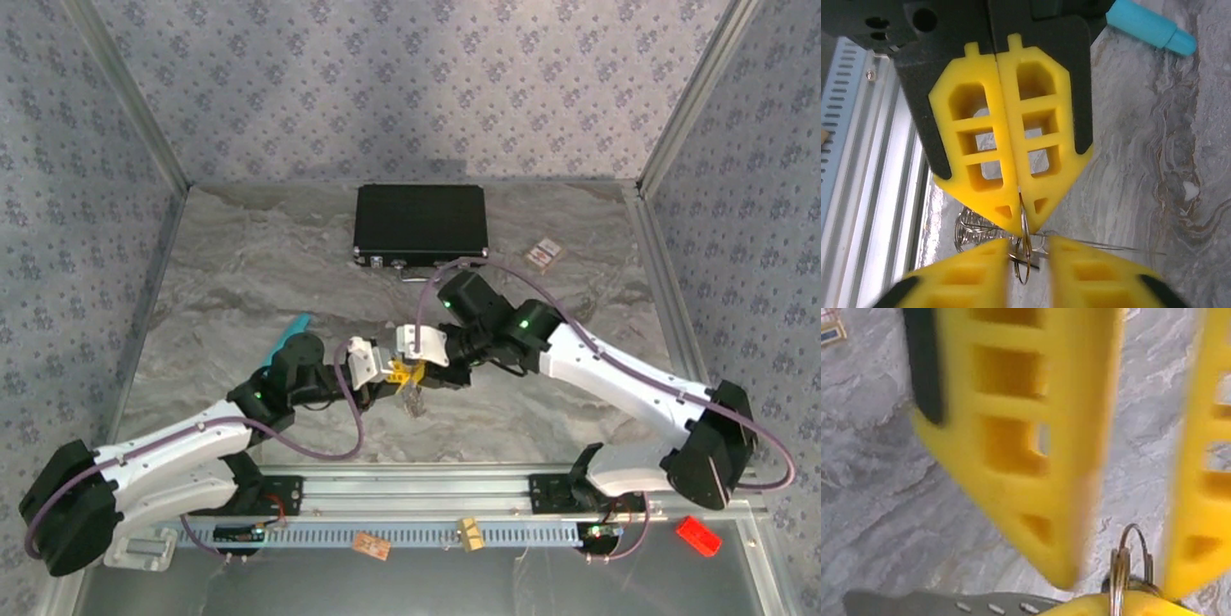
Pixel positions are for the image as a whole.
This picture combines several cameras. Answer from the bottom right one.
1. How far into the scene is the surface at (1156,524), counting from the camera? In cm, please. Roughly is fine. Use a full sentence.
Relative to the camera, the surface at (1156,524) sits at a depth of 32 centimeters.
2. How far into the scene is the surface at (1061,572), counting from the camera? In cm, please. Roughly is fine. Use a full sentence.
Relative to the camera, the surface at (1061,572) sits at a depth of 9 centimeters.
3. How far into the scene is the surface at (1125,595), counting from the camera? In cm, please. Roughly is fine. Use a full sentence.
Relative to the camera, the surface at (1125,595) sits at a depth of 9 centimeters.
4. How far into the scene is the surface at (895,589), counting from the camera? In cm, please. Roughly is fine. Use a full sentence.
Relative to the camera, the surface at (895,589) sits at a depth of 32 centimeters.
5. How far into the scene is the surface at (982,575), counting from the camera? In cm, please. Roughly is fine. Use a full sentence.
Relative to the camera, the surface at (982,575) sits at a depth of 31 centimeters.
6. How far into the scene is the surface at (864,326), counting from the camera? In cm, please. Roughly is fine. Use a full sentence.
Relative to the camera, the surface at (864,326) sits at a depth of 51 centimeters.
